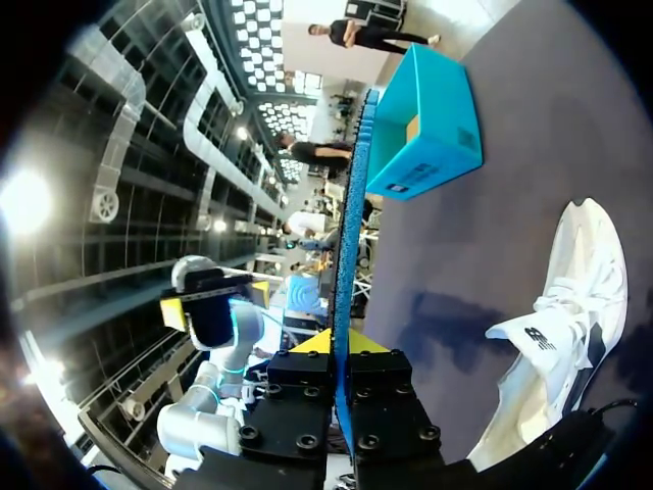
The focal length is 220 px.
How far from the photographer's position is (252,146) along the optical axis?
6904mm

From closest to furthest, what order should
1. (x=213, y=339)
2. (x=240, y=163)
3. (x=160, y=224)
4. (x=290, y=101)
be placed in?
(x=213, y=339) → (x=160, y=224) → (x=290, y=101) → (x=240, y=163)

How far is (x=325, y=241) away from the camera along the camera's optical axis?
11.232 ft

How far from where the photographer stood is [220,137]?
5.430 m

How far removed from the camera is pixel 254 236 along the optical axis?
7588 millimetres

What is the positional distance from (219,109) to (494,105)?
743.0cm

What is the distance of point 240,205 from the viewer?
7.273 m

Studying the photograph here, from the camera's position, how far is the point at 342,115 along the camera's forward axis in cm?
609.2

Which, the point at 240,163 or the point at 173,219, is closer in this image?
the point at 173,219

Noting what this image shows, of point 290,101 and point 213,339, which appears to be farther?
point 290,101

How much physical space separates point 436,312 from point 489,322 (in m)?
0.156

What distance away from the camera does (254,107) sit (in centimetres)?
595.4

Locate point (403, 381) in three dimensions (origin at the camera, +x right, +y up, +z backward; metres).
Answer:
(0.025, -0.052, -0.071)

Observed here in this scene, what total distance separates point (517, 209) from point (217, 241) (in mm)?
7840

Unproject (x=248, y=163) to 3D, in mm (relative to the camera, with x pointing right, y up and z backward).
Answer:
(-3469, 3280, -7086)

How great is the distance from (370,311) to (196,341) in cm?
70.6

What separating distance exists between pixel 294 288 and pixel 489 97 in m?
3.097

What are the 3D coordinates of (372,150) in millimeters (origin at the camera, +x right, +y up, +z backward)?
(106, 331, -648)

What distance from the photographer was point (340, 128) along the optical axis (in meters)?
6.406

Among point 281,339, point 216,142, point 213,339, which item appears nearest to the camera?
point 213,339

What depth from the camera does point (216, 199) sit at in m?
6.283

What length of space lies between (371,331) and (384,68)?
5715 mm

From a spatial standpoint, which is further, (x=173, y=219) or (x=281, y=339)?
(x=173, y=219)
